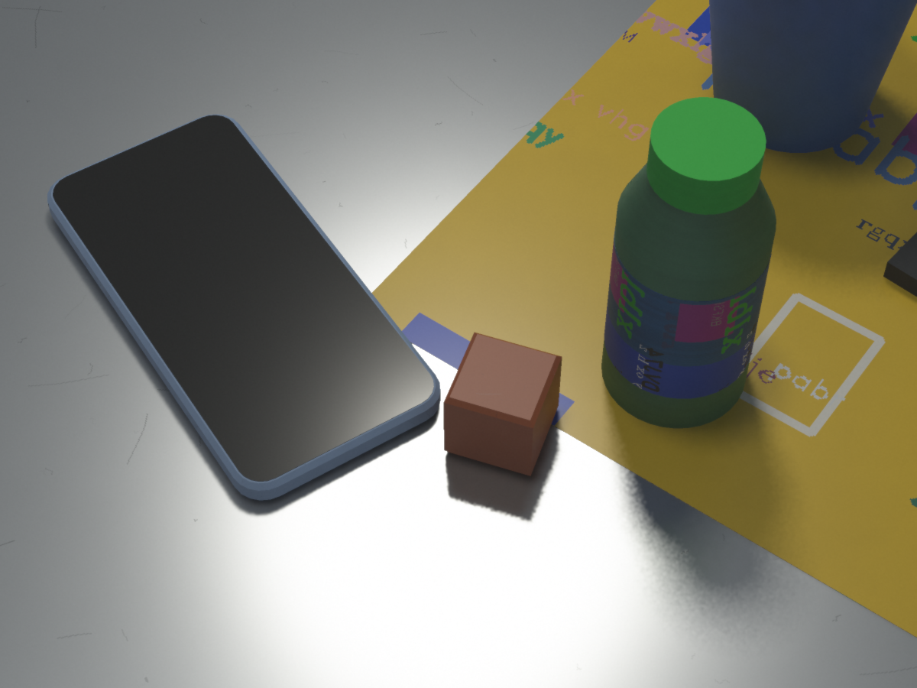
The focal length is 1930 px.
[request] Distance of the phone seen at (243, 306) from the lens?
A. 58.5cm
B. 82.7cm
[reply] A.
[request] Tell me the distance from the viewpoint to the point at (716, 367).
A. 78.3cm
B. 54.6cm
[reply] B.
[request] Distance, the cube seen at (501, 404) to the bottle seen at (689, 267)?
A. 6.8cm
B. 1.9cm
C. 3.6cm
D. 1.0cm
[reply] A.
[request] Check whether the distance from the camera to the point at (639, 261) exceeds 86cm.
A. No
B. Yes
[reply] A.
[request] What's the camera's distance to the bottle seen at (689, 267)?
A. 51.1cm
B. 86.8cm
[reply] A.
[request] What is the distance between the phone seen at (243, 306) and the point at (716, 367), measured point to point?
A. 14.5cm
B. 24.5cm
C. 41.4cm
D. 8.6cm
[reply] A.
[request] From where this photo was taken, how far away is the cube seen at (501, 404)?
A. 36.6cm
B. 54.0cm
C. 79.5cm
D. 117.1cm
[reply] B.
